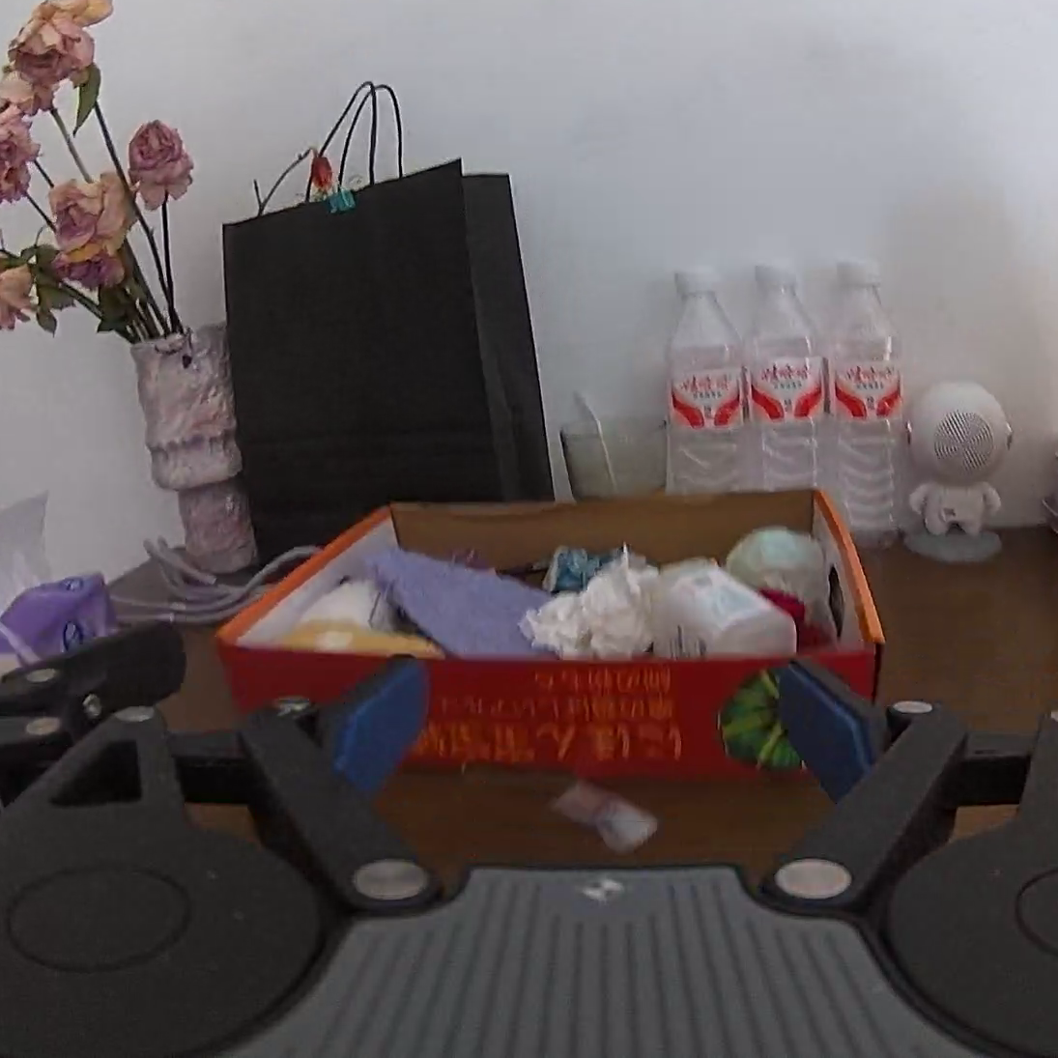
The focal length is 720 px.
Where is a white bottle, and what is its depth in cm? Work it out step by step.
Position in the image: (707, 349)
Endpoints: (669, 380), (743, 380)
Apparent size = 743 - 669 = 74 px
True size ≈ 5.7 cm
Depth = focal length × true size / apparent size = 720 × 5.7 / 74 = 55.5 cm
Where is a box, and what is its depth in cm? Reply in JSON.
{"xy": [600, 720], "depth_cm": 30.3}
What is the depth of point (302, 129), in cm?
59.1
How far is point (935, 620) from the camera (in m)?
0.425
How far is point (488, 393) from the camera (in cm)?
50.7
